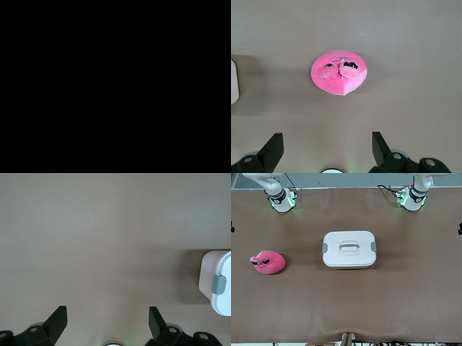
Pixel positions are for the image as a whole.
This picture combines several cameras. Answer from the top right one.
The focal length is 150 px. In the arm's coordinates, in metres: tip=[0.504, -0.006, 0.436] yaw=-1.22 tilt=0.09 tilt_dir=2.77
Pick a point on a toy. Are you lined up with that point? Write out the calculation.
Toy: at (339, 72)
Where the gripper would land: (339, 82)
Gap right in the picture ≈ 0.000 m
Gap up in the picture ≈ 0.030 m
Picture right, in the arm's axes = (cos(yaw), sin(yaw)) = (cos(-1.22), sin(-1.22)) = (0.344, -0.939)
Picture up, in the arm's axes = (-sin(yaw), cos(yaw)) = (0.939, 0.344)
Move = gap right · picture right + gap up · picture up = 0.000 · (0.344, -0.939) + 0.030 · (0.939, 0.344) = (0.028, 0.010) m
Goal = tip + move = (0.504, -0.006) + (0.028, 0.010) = (0.532, 0.004) m
Distance to move = √(0.028² + 0.010²) = 0.030 m
Lined up (within 0.02 m)? 0.030 ≥ 0.02, so no
